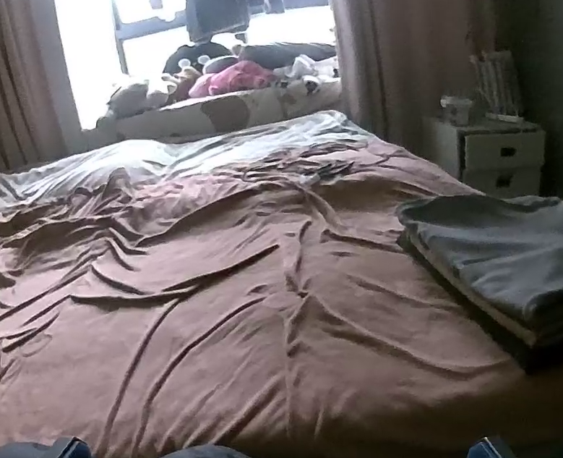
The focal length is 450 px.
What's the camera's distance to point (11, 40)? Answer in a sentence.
The camera is 5.6 feet from point (11, 40).
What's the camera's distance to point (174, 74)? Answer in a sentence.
The camera is 8.1 feet from point (174, 74).
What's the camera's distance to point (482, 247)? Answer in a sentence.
The camera is 1.6 feet from point (482, 247).
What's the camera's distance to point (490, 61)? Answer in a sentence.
The camera is 6.3 feet from point (490, 61).
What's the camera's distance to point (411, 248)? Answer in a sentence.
The camera is 1.9 feet from point (411, 248).
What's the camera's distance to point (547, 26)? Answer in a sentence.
The camera is 5.3 feet from point (547, 26).
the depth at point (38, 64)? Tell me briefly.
Estimated at 6.1 feet.
